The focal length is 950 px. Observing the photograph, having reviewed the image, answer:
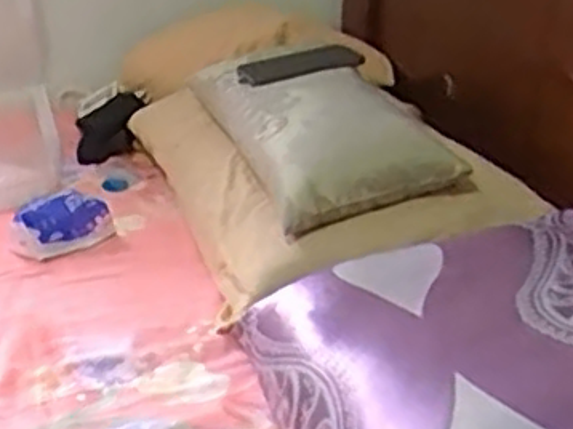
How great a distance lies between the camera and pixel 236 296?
1006 millimetres

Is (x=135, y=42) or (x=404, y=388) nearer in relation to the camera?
(x=404, y=388)

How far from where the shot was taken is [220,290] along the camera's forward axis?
1.054 m

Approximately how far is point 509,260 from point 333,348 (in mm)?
190

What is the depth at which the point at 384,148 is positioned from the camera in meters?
0.975

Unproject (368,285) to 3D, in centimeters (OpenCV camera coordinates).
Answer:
(7.5, 6.5, 86.6)

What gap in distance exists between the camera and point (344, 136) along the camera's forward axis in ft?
3.248

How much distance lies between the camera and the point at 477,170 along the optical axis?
3.576ft

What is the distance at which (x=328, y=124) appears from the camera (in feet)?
3.356

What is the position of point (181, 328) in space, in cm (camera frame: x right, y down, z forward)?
(-11.2, 12.2, 101.0)

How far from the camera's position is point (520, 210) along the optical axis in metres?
1.032

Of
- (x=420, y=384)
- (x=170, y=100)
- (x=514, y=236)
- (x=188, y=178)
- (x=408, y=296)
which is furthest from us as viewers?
(x=170, y=100)

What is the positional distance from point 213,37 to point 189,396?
814mm

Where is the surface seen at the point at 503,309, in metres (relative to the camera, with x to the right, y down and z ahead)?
(0.174, 0.077, 0.769)

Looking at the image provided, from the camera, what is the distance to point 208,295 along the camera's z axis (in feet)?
3.535

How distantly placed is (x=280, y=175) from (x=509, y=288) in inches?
12.38

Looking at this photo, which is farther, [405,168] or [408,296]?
[405,168]

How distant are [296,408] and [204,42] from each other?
920 millimetres

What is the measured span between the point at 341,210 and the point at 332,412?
0.306 metres

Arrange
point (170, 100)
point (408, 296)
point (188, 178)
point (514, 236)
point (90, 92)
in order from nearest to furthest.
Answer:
1. point (408, 296)
2. point (514, 236)
3. point (188, 178)
4. point (170, 100)
5. point (90, 92)

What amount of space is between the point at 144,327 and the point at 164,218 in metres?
0.256

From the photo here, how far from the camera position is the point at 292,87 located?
1145 mm

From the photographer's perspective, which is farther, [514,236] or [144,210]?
[144,210]
